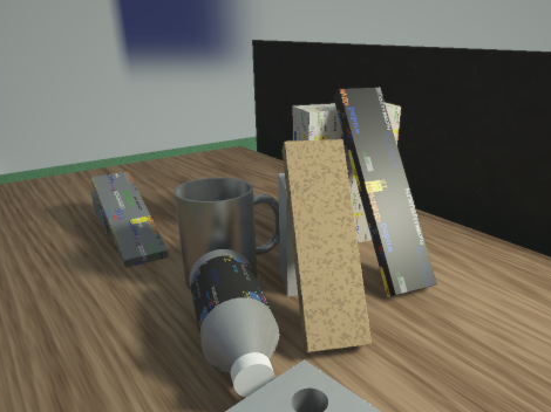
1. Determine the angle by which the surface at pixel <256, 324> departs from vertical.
51°
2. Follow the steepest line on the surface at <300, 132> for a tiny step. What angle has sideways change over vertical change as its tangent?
0°
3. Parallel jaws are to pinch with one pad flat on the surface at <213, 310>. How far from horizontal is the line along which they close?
53°
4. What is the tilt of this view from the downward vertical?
69°
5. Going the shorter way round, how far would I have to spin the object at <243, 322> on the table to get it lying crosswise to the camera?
75°
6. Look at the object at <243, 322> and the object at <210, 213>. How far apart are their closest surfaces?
0.014 m
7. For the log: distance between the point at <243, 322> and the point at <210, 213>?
0.140 m
